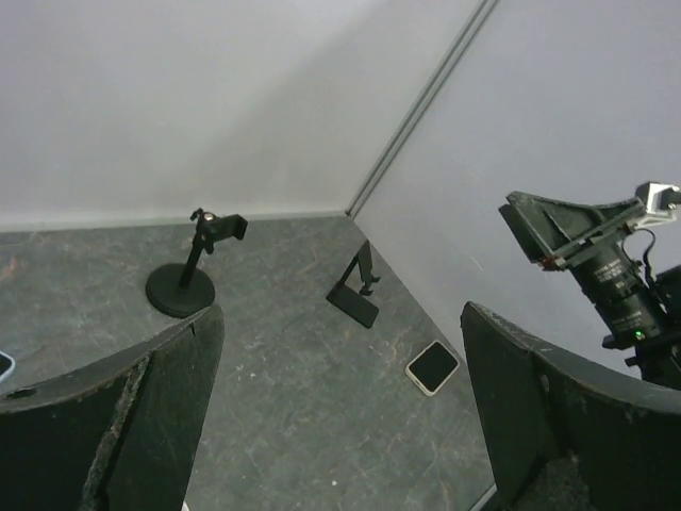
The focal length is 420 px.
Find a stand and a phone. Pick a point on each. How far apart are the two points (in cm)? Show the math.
Stand: pixel (178, 290), depth ≈ 69.5 cm
Phone: pixel (436, 362), depth ≈ 89.9 cm
Offset across the image ≈ 50.5 cm
Depth offset = 89.9 − 69.5 = 20.4 cm
Total distance = √(offset across the image² + depth offset²) = √(50.5² + 20.4²) = 54.5 cm
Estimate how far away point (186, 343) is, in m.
0.114
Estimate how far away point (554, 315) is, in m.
0.857
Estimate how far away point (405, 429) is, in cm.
74.3
